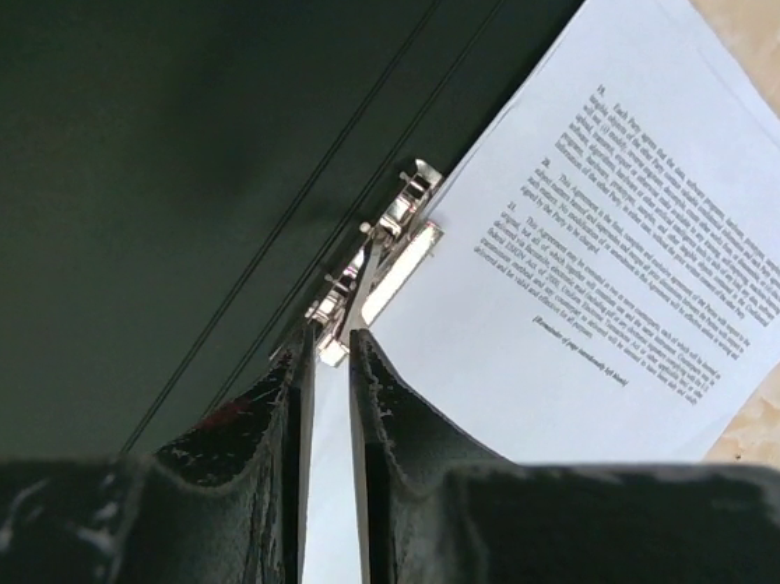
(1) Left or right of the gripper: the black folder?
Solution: Left, as far as I can tell.
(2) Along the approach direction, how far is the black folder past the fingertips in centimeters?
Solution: That'd be 8.6 centimeters.
